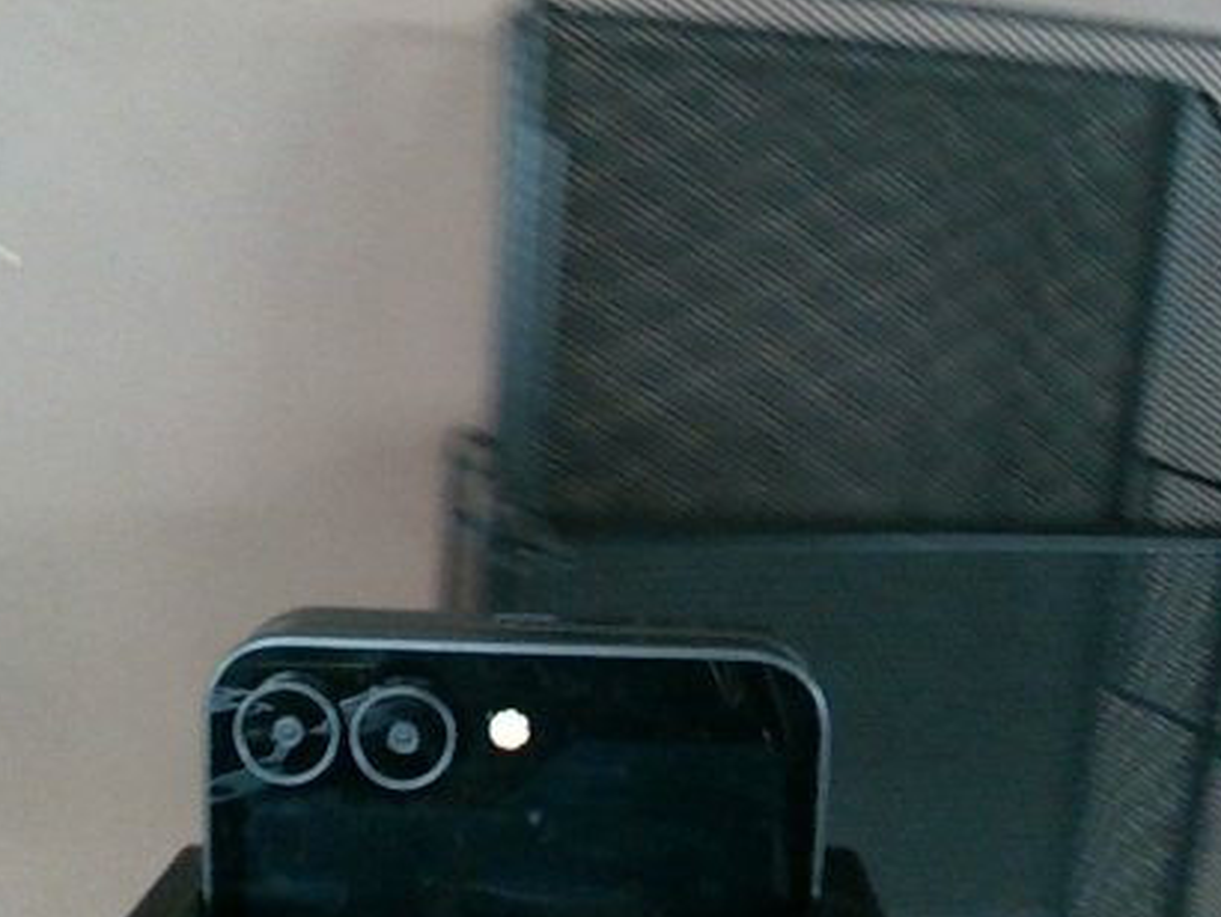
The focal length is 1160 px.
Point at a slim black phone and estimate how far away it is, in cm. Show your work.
Position in the image: (513, 855)
Edge pixels: (209, 897), (814, 897)
Size in pixels = 814 − 209 = 605 px
Actual size ≈ 7.1 cm
Distance = focal length × actual size / size in pixels = 1160 × 7.1 / 605 = 13.6 cm
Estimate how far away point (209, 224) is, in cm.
35.6
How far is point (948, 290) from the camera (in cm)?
40.2
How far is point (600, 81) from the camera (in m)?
0.36
